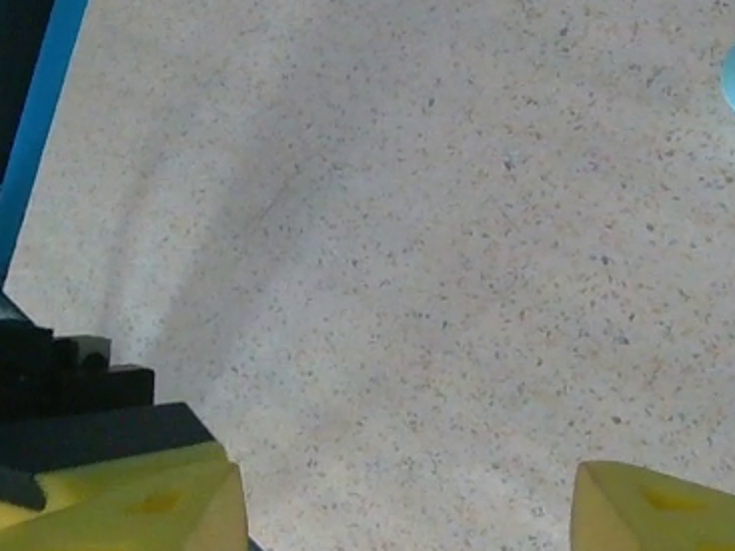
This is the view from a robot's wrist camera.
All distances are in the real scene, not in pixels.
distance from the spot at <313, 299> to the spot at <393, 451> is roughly 0.106 m
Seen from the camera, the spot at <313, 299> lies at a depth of 0.491 m.
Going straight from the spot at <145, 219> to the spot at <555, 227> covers 0.342 m.
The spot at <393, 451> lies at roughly 0.447 m from the camera.
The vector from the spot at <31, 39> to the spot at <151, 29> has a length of 0.194 m.
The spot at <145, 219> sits 0.605 m from the camera.
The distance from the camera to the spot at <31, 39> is 0.737 m.
